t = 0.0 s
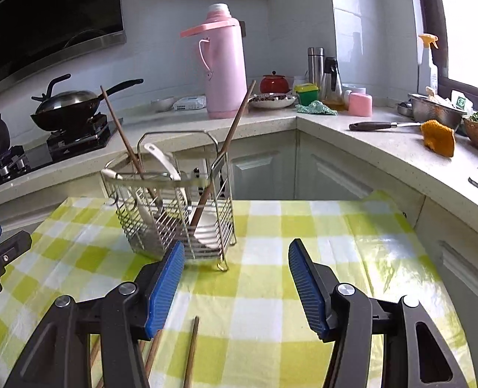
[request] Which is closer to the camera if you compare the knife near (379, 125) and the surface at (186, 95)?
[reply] knife near (379, 125)
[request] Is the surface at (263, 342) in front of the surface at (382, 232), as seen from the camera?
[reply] yes
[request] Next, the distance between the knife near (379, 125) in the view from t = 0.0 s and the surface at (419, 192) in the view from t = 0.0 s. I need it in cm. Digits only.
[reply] 21.9
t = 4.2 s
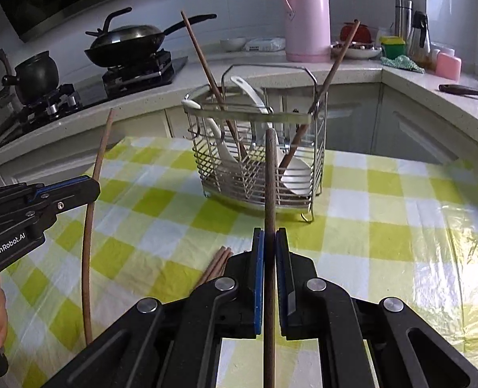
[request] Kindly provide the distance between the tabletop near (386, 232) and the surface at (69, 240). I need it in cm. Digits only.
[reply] 46.1
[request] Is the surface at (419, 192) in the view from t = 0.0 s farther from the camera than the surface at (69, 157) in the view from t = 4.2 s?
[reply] no
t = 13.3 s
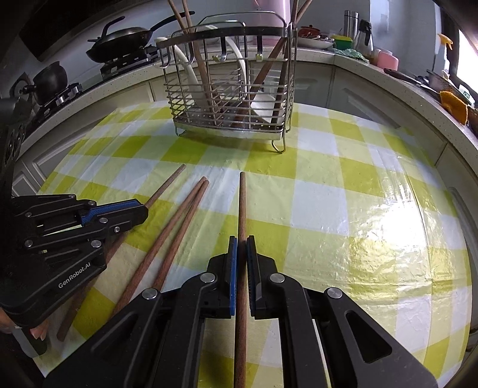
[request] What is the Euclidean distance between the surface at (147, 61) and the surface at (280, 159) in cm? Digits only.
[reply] 54.4
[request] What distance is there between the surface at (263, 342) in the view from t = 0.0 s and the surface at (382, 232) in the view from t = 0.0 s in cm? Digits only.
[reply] 26.5
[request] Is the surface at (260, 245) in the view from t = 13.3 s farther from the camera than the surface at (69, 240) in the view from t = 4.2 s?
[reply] no
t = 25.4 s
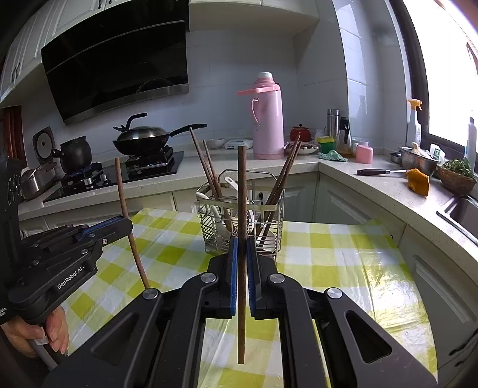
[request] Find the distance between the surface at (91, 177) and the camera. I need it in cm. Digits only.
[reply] 61.7
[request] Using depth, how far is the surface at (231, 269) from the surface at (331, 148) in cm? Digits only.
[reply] 82.8
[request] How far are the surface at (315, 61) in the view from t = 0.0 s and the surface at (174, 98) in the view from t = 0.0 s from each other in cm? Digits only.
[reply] 60.6
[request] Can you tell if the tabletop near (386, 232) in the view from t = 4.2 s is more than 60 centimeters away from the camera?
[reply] no
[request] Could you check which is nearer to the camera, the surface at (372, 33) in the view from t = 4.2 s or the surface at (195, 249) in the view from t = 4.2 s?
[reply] surface at (195, 249) in the view from t = 4.2 s
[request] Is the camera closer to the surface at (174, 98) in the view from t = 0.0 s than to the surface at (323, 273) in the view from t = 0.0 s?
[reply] no
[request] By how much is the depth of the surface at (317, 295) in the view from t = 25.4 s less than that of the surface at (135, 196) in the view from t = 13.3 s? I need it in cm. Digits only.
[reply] 11.3
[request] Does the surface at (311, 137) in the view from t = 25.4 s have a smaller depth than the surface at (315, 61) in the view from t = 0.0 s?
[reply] no
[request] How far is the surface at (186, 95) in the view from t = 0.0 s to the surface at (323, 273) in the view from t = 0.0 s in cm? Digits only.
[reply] 111.8
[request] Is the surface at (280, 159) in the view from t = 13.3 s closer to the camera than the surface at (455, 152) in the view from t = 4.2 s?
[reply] yes
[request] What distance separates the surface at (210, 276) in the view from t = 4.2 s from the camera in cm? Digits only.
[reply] 25.5
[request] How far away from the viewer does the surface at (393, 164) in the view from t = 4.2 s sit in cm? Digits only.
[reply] 35.4
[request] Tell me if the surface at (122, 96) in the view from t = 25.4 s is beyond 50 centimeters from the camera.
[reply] yes
